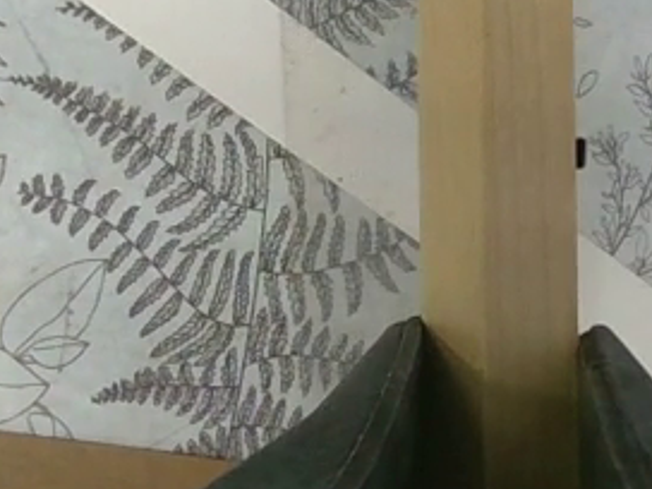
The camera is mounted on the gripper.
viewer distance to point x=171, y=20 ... 9.0 in
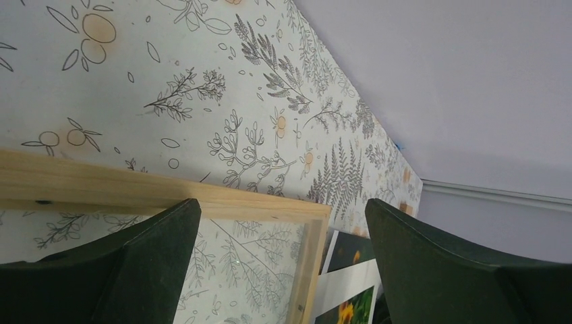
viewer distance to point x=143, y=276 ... 3.6 in
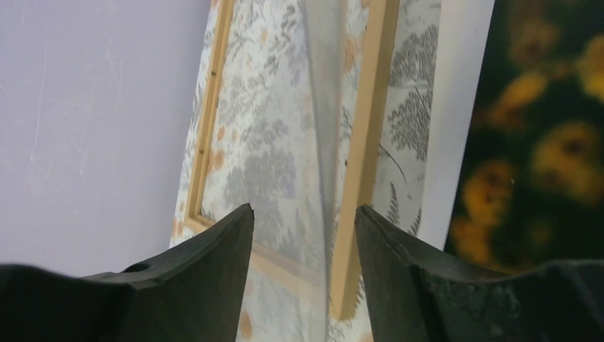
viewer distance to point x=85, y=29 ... 19.7 in
